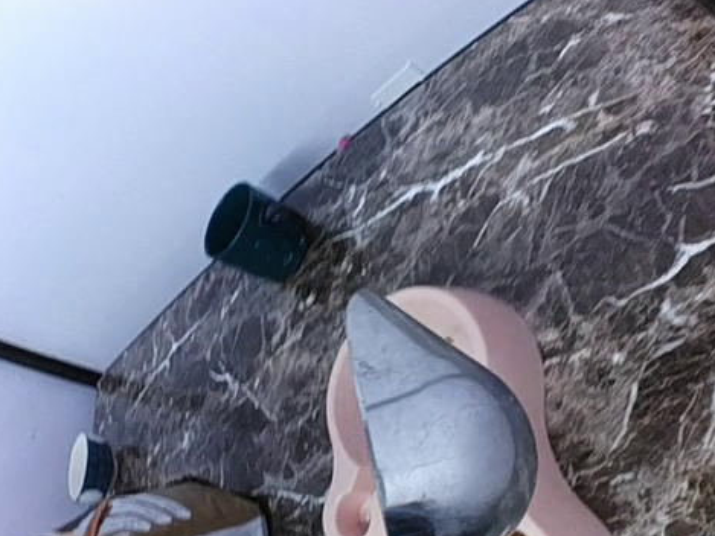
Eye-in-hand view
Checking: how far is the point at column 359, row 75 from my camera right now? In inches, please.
21.9
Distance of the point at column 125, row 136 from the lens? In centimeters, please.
57.7
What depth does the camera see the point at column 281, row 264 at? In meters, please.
0.547
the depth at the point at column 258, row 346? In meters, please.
0.564
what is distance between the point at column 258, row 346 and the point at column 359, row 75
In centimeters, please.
31.9
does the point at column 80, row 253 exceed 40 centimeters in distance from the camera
Yes
